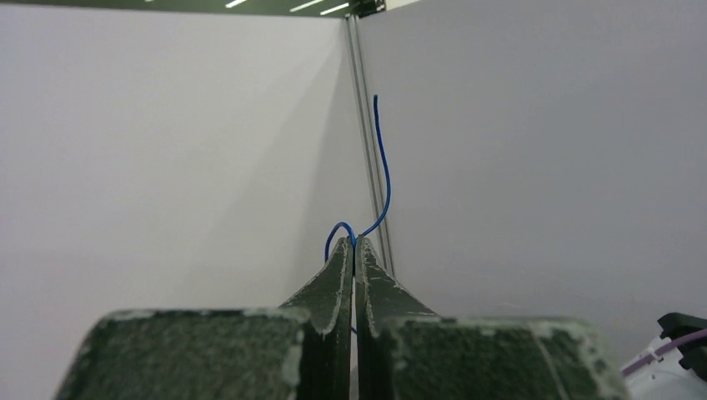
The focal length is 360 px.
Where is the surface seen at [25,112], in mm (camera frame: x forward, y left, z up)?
(455, 427, 112)

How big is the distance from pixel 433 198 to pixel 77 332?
78.7 cm

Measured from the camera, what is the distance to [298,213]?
84.0 cm

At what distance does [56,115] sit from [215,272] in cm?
35.3

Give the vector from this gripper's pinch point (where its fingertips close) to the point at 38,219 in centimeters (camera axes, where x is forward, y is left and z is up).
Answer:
(32.5, 42.6, -0.6)

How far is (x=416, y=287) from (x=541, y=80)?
668 mm

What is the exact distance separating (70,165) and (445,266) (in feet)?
2.841

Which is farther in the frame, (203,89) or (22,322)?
(203,89)

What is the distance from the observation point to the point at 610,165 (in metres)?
0.707

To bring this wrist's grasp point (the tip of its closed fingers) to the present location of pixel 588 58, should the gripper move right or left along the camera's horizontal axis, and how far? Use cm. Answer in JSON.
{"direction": "right", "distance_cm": 43.8}

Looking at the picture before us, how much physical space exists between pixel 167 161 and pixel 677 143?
895 millimetres

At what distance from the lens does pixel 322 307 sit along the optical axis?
80 mm

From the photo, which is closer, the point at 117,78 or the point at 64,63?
the point at 64,63

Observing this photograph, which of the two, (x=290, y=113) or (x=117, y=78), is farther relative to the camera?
(x=290, y=113)

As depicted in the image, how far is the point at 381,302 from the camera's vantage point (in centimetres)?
8.4

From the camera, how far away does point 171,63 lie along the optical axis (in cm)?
59.2

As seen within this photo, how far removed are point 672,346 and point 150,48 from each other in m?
0.833

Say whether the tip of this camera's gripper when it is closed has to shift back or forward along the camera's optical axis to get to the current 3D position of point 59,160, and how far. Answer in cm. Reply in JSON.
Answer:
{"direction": "forward", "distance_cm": 33.7}

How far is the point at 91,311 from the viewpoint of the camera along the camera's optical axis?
0.529m

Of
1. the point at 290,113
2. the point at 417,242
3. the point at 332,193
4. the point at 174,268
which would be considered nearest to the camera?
the point at 174,268

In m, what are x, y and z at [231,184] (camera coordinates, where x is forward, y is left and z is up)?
(0.700, 0.249, 0.030)

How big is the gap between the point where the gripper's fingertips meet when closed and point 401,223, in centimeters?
92.5

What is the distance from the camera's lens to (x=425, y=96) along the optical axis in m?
0.893

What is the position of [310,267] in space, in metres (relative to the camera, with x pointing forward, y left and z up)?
(0.885, 0.119, -0.165)

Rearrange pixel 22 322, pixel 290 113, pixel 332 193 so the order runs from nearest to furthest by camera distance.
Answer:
pixel 22 322
pixel 290 113
pixel 332 193

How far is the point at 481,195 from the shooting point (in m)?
0.888

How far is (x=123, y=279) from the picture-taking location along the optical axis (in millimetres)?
561
